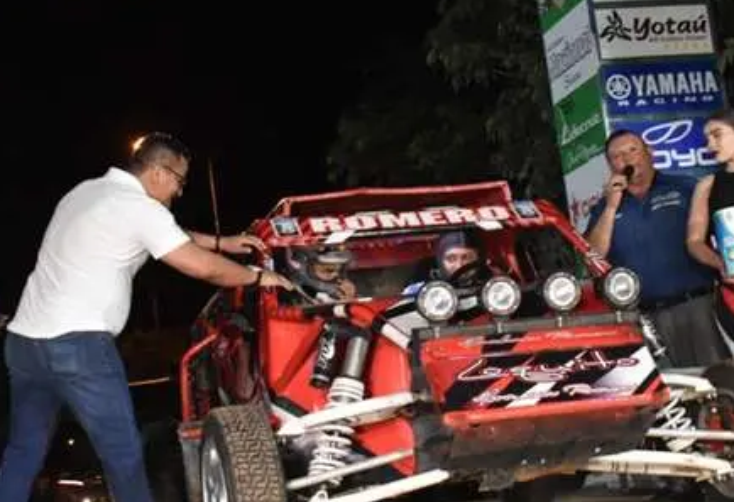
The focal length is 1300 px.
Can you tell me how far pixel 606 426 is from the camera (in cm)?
538

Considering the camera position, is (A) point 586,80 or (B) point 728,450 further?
(A) point 586,80

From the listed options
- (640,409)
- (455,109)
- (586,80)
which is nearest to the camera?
(640,409)

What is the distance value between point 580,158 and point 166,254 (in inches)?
172

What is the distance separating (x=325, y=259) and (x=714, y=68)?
3.84 meters

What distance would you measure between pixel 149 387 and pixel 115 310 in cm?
2706

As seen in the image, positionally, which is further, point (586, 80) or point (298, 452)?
point (586, 80)

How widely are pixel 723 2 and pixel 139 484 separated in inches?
261

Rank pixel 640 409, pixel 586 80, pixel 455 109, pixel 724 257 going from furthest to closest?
pixel 455 109, pixel 586 80, pixel 724 257, pixel 640 409

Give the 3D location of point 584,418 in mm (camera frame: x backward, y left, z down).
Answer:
(-5321, -887, 683)

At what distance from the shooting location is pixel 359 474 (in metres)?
5.90

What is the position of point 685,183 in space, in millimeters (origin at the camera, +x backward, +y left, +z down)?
(-7352, -1799, -382)

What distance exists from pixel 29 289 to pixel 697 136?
4.91 metres

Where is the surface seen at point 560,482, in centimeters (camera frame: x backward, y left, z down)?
(-863, -128, 153)

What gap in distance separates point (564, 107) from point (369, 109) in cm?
762

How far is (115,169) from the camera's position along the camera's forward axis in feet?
19.4

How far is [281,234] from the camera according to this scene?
599cm

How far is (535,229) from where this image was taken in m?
6.51

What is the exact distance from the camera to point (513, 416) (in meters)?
5.20

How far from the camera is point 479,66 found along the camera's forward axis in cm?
1334

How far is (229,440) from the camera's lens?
210 inches

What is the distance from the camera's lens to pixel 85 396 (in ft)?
18.8

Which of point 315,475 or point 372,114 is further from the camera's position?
point 372,114
